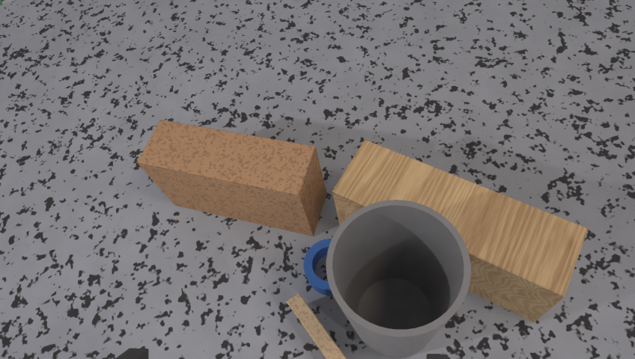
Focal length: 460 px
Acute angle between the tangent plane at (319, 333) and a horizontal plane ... 0°
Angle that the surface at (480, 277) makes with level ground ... 90°
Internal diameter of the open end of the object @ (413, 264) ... 0.080 m
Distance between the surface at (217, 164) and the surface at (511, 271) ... 0.246 m
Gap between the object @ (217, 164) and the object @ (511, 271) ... 0.023 m
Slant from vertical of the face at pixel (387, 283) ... 90°
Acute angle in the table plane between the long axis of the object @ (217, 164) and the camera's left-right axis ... 16°
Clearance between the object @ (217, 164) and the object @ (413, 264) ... 0.063 m
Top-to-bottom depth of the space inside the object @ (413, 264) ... 0.128 m
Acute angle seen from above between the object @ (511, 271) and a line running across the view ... 31°
